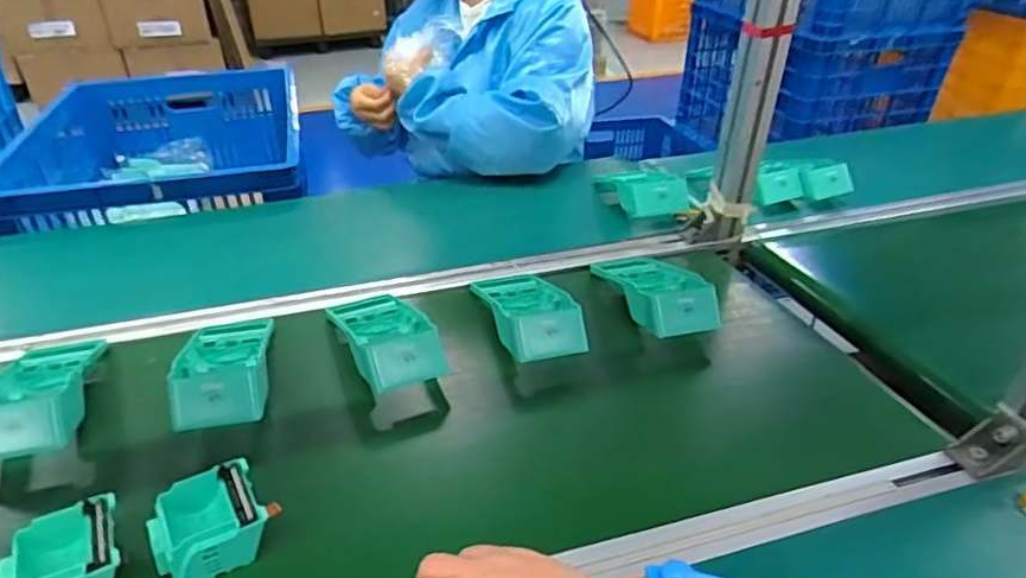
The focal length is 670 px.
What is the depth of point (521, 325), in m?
0.736
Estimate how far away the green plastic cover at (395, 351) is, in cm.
72.1
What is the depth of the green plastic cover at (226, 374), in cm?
67.4
